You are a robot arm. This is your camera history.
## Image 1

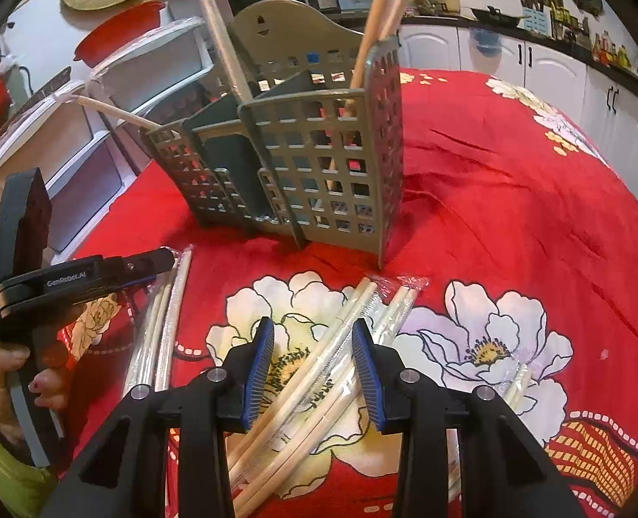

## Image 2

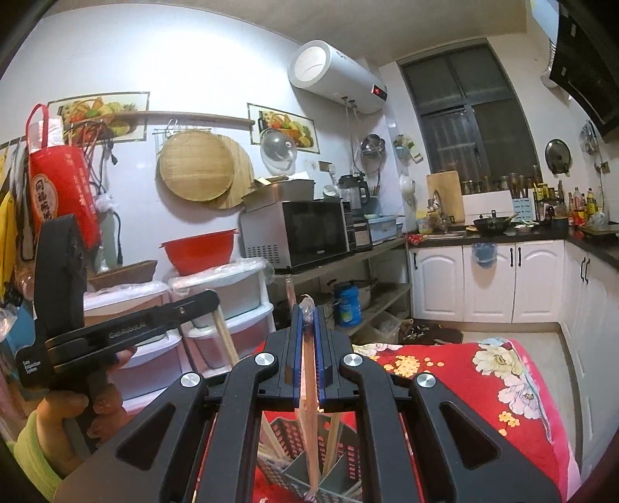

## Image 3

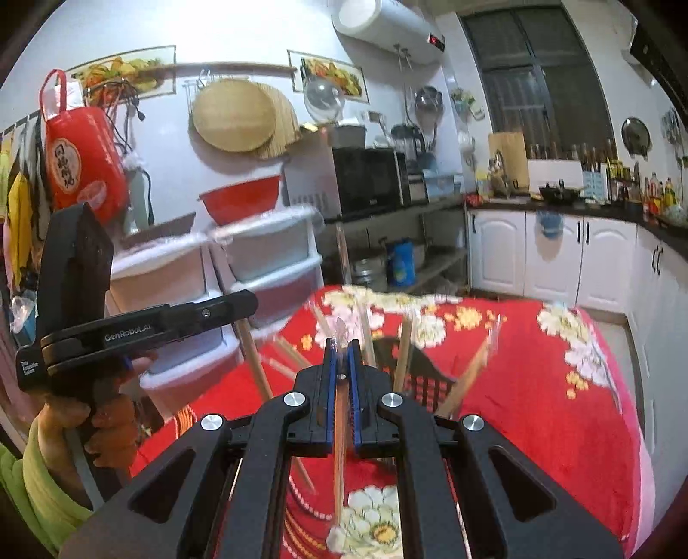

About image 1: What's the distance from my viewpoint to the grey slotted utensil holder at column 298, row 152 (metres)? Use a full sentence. The camera sees the grey slotted utensil holder at column 298, row 152 at a depth of 0.120 meters.
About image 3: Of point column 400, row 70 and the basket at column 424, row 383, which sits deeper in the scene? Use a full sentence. Comparing the basket at column 424, row 383 and point column 400, row 70, the more distant object is point column 400, row 70.
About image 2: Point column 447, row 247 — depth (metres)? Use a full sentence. By my estimate, point column 447, row 247 is 1.488 meters from the camera.
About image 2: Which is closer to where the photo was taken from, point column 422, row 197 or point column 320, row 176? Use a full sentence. Checking point column 422, row 197 against point column 320, row 176, the one with less depth is point column 320, row 176.
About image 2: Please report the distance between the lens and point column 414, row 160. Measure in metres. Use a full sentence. Seen from the camera, point column 414, row 160 lies at a depth of 2.013 meters.
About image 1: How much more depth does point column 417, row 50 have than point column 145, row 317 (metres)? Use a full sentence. The range offset of point column 417, row 50 beyond point column 145, row 317 is 0.969 meters.
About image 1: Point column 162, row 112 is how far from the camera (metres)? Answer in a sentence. The distance between the camera and point column 162, row 112 comes out to 0.157 meters.
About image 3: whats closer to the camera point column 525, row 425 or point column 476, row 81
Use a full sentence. Checking point column 525, row 425 against point column 476, row 81, the one with less depth is point column 525, row 425.
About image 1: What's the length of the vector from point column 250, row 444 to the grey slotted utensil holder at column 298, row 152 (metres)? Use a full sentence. The real-world distance between point column 250, row 444 and the grey slotted utensil holder at column 298, row 152 is approximately 0.148 meters.
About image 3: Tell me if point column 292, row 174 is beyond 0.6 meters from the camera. yes
